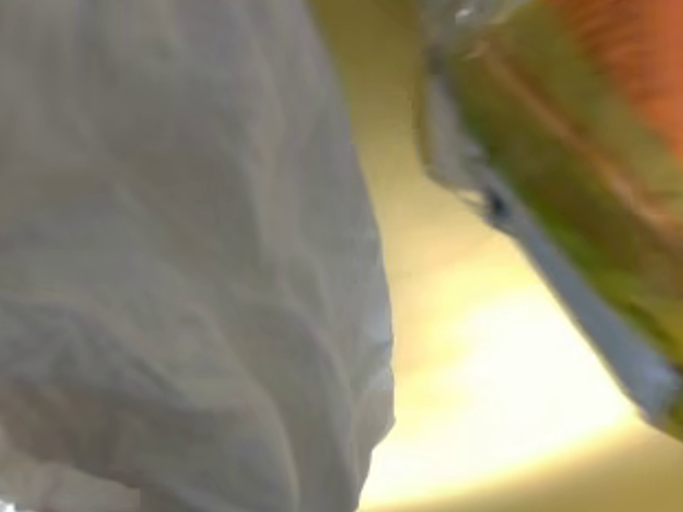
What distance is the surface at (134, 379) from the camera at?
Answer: 7.2 centimeters
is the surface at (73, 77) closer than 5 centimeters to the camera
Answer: Nope
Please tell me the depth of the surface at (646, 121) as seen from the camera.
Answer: 8.2 centimeters
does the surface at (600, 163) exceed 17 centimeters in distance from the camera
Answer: Nope
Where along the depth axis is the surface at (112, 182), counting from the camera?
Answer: 7.2 centimeters
